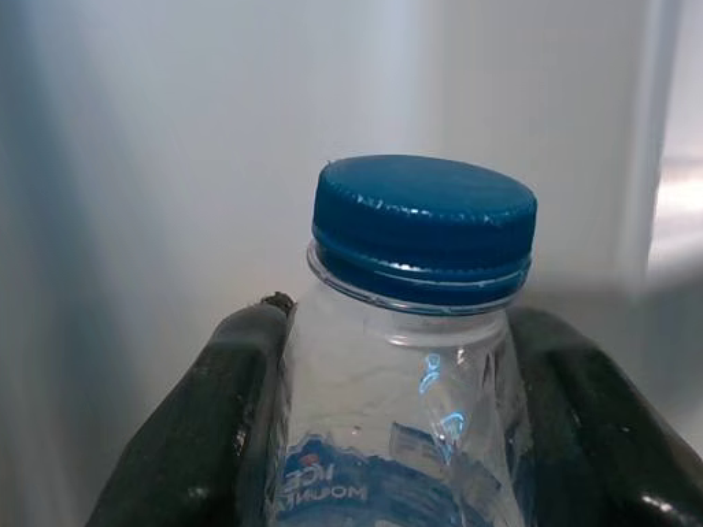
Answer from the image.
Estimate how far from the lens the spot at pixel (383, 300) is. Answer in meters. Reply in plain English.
The camera is 0.072 m from the spot at pixel (383, 300).
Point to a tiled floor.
This image doesn't seem to have a tiled floor in it.
